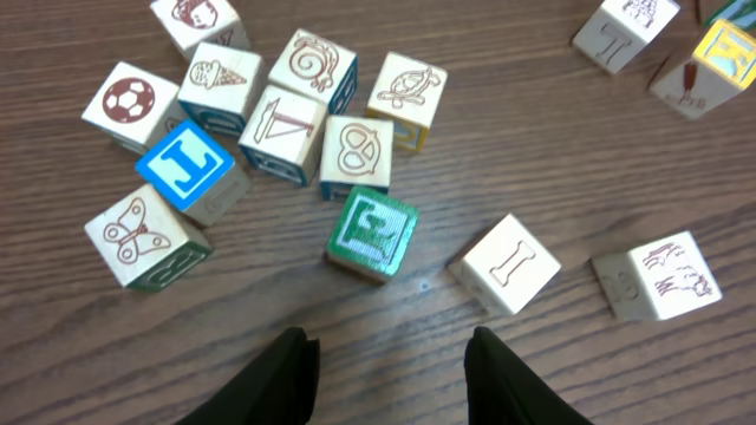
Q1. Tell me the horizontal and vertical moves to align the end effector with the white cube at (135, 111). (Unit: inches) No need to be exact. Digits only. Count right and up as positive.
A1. [-4, 2]

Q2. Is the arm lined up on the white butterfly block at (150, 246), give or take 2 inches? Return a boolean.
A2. false

